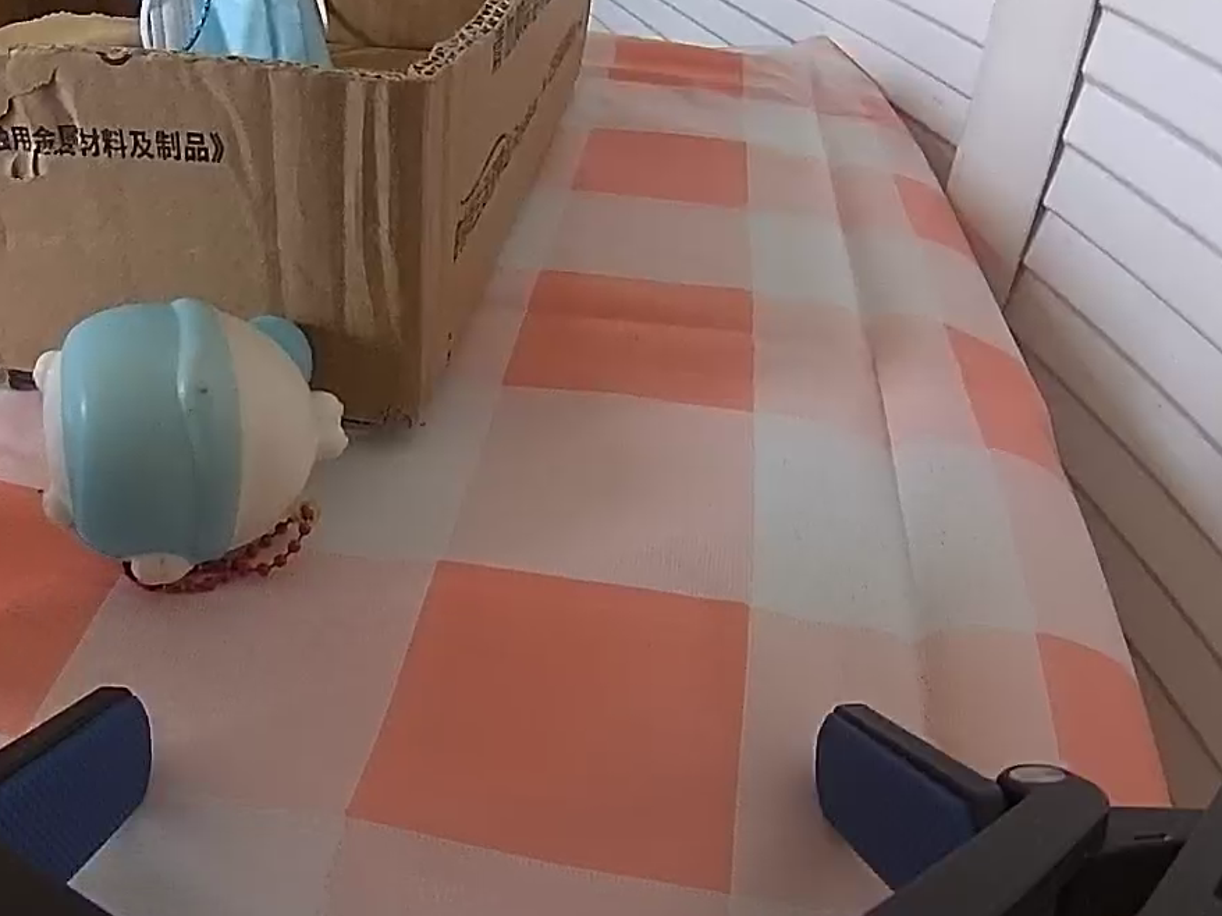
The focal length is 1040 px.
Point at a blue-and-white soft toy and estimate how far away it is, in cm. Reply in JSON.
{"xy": [185, 426], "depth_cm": 15.8}
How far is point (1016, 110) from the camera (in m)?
0.318
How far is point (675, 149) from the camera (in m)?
0.340
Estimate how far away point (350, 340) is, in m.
0.195
